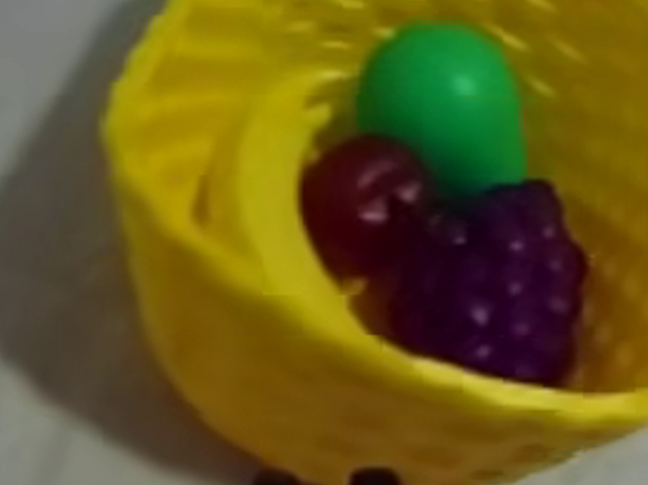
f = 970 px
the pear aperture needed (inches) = 2.6
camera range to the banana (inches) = 13.9
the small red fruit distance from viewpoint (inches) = 13.6
